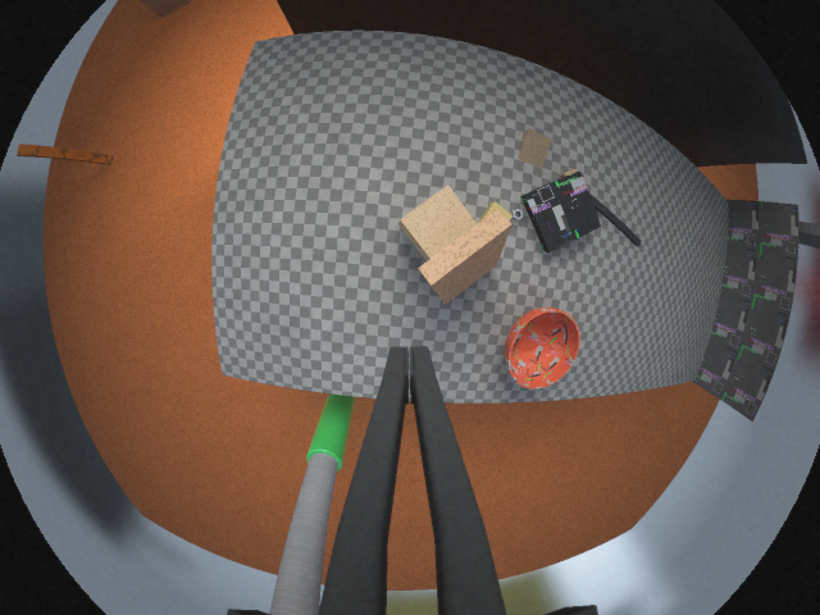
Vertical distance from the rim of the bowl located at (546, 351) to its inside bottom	7.2 centimeters
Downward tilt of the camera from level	75 deg
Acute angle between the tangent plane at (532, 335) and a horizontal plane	0 deg
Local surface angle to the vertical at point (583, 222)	81 deg
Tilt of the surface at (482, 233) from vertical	64 deg
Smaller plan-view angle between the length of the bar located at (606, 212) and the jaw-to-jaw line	24 deg
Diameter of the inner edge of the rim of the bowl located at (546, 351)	15.4 centimeters
